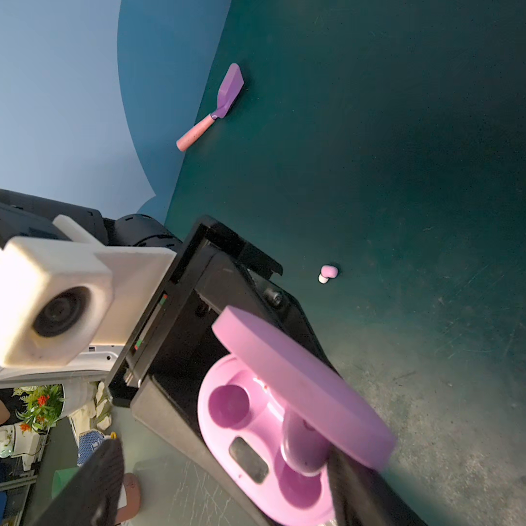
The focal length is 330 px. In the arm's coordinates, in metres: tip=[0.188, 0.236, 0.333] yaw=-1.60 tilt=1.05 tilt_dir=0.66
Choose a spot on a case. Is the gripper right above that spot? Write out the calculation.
Case: at (258, 453)
Where the gripper would land: (262, 441)
Offset right in the picture ~ -0.002 m
Offset up in the picture ~ -0.004 m
Picture right, in the arm's axes = (cos(yaw), sin(yaw)) = (cos(-1.60), sin(-1.60)) = (-0.029, -1.000)
Picture up, in the arm's axes = (-sin(yaw), cos(yaw)) = (1.000, -0.029)
Move = offset right * picture right + offset up * picture up = -0.002 * (-0.029, -1.000) + (-0.004) * (1.000, -0.029) = (-0.004, 0.002) m
New position = tip + move = (0.188, 0.236) + (-0.004, 0.002) = (0.184, 0.238) m
Distance to move = sqrt((-0.004)**2 + 0.002**2) = 0.004 m
Lined up (within 0.02 m)? 0.004 < 0.02, so yes
